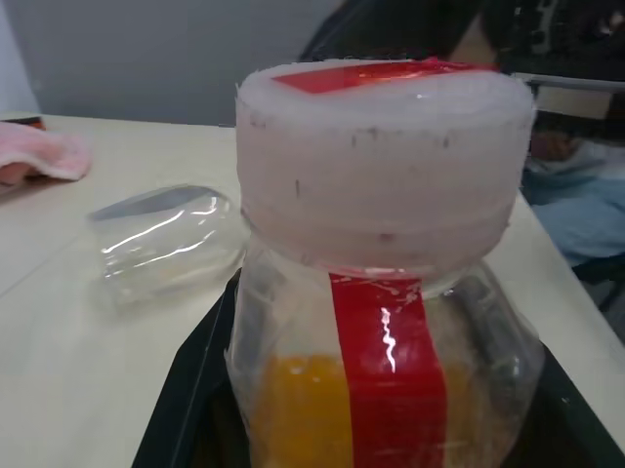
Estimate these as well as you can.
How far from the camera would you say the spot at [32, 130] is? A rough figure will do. The camera is 41 cm from the spot at [32, 130].
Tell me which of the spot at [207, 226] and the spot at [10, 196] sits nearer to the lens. the spot at [207, 226]
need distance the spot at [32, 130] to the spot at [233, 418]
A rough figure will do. Straight line: 47 cm.
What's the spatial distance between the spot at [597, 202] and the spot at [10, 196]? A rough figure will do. The distance is about 114 cm.
